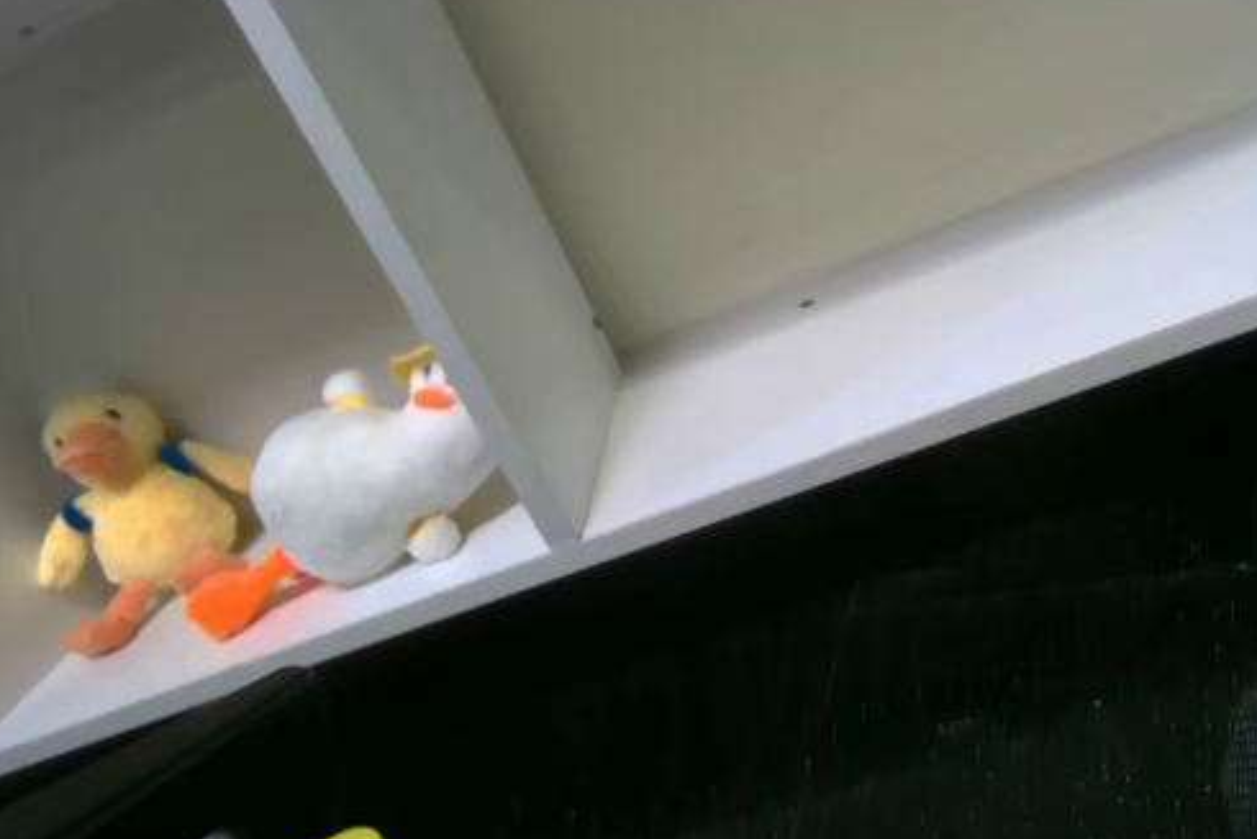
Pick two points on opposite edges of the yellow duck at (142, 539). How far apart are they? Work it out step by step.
True span ~ 11.7 cm
Opposite edges: (139, 626), (148, 403)
Apparent span = sqrt((148 - 139)**2 + (626 - 403)**2) = 223 px
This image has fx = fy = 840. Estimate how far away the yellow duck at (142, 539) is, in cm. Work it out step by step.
Distance = focal length * true span / apparent span = 840 * 11.7 / 223 = 44.1 cm
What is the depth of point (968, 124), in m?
0.460
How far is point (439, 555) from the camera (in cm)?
35.5
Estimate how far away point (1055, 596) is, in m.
0.327
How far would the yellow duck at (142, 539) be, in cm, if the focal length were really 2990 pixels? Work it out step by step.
Distance = focal length * true span / apparent span = 2990 * 11.7 / 223 = 156.9 cm
